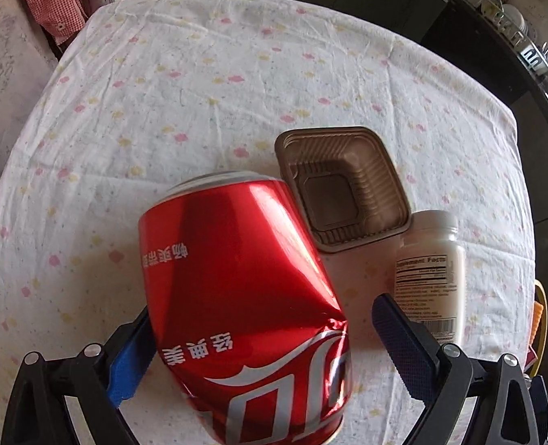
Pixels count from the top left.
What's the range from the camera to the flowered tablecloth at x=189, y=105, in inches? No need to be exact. It's about 6 in away.
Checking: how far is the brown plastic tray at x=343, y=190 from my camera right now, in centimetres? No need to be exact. Its depth is about 15 cm.
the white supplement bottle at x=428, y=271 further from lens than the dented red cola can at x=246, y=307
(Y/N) Y.
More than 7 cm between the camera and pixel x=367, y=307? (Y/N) Y.
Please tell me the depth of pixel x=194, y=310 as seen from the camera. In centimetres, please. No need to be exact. 7 cm, roughly.
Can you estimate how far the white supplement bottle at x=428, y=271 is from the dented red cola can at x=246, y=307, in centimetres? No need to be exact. 10 cm or so.
